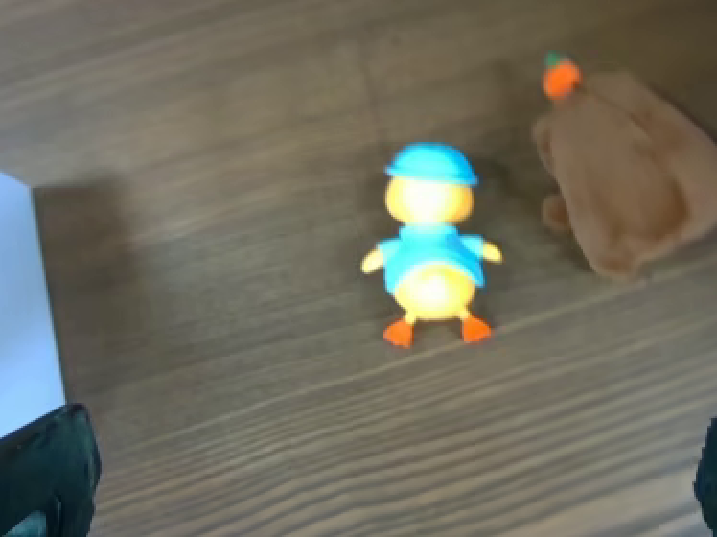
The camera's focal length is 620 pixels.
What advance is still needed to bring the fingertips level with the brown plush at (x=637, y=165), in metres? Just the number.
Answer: 0.225
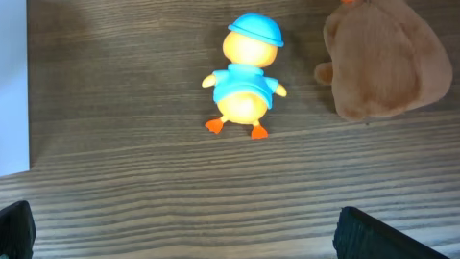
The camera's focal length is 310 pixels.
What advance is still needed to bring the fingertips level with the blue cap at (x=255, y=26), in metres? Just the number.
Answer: 0.212
